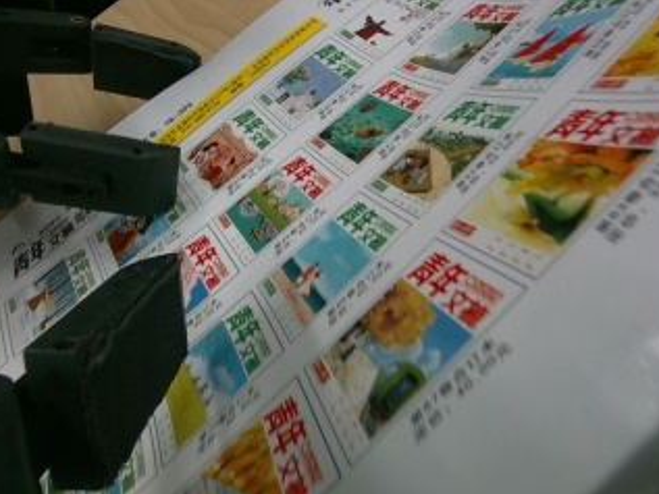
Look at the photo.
farther of point (19, 387) and the cover @ (429, 206): The cover @ (429, 206)
nearer the camera, point (229, 449) or point (300, 158): Point (229, 449)
deeper of point (63, 370) and point (227, 289): Point (227, 289)
camera range to point (504, 30): 126 millimeters
point (387, 50) camera distance: 141 millimeters
3D dist the cover @ (429, 206) to point (63, 370): 80 millimeters
distance point (300, 158) to point (229, 449): 79 millimeters
